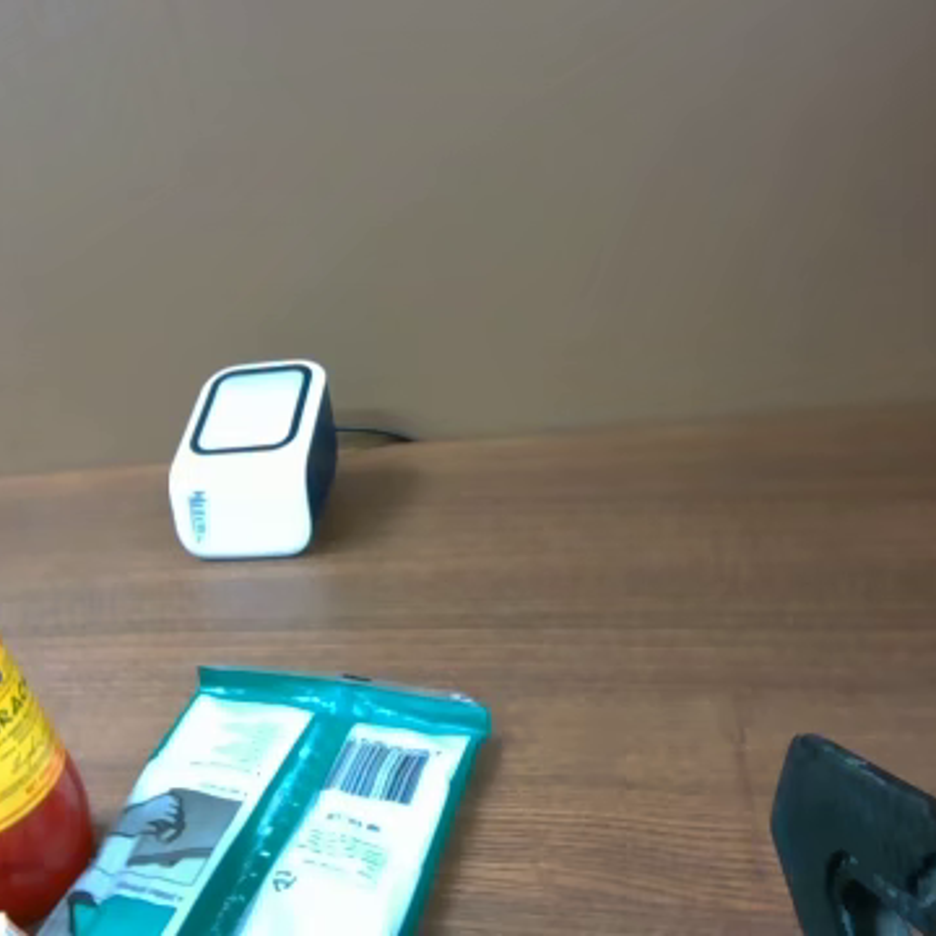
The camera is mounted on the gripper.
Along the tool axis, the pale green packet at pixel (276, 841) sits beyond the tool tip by 14.5cm.
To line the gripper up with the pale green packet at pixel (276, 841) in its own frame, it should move 3.4cm left and 17.4cm down.
